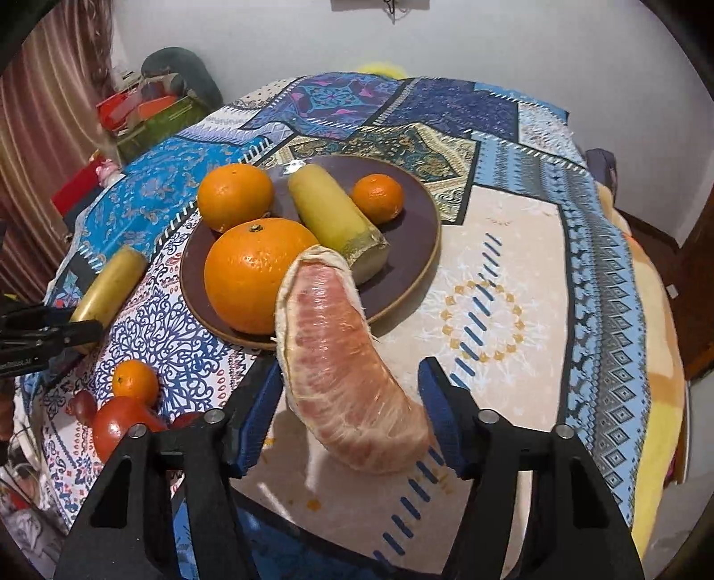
Question: If a function returns true when its first argument is farther from the camera, does `check(the small orange at pixel (x=378, y=196), the pink pomelo wedge)` return true?
Answer: Yes

Question: If the screen darkens row by row starting at the top, which of the small orange at pixel (x=378, y=196) or the pink pomelo wedge goes dark first?
Answer: The small orange

